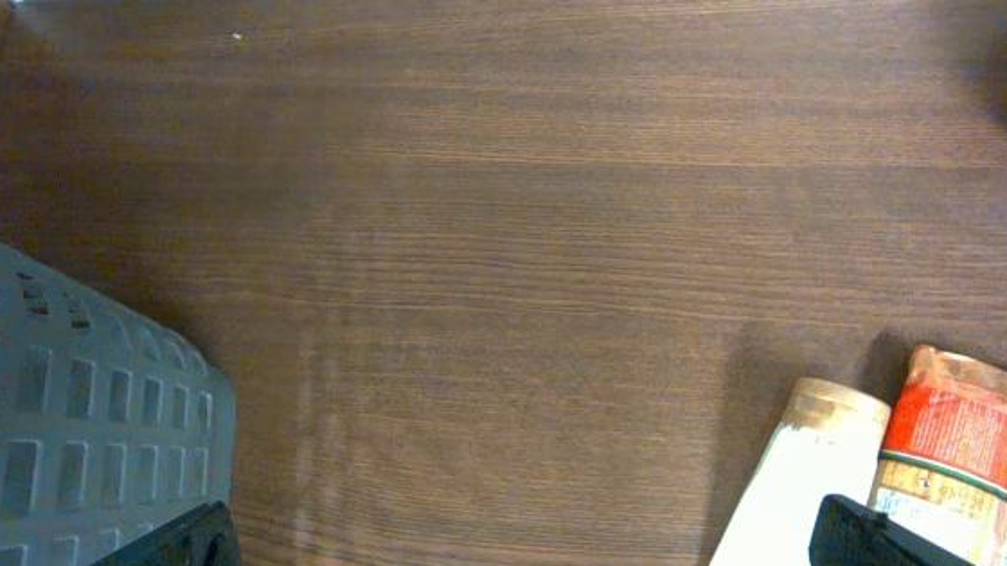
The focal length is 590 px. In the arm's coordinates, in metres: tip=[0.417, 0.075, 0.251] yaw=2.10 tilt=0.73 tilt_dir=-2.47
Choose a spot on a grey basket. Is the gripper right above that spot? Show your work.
Grey basket: pixel (92, 405)
Going straight down, the gripper lands at: (581, 497)
Gap right in the image ≈ -0.200 m
Gap up in the image ≈ 0.037 m
Image right, in the arm's axes = (cos(yaw), sin(yaw)) = (cos(2.10), sin(2.10)) = (-0.505, 0.863)
Image up, in the arm's axes = (-sin(yaw), cos(yaw)) = (-0.863, -0.505)
Move = gap right × image right + gap up × image up = -0.200 × (-0.505, 0.863) + 0.037 × (-0.863, -0.505) = (0.069, -0.191) m
Goal = tip + move = (0.417, 0.075) + (0.069, -0.191) = (0.486, -0.116) m
Length of the move = √(0.069² + (-0.191)²) = 0.203 m
Lined up (within 0.02 m)? 0.203 ≥ 0.02, so no
